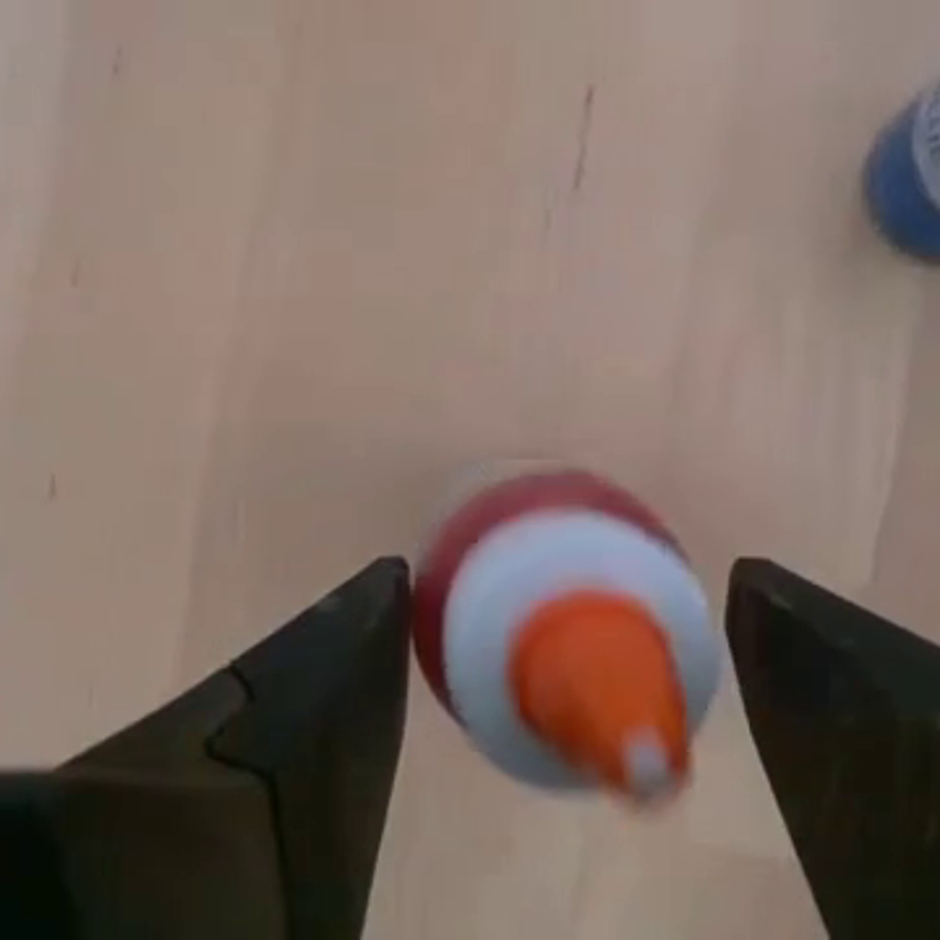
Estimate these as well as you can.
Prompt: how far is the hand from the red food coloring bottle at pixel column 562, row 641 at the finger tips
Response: ~1.3 in

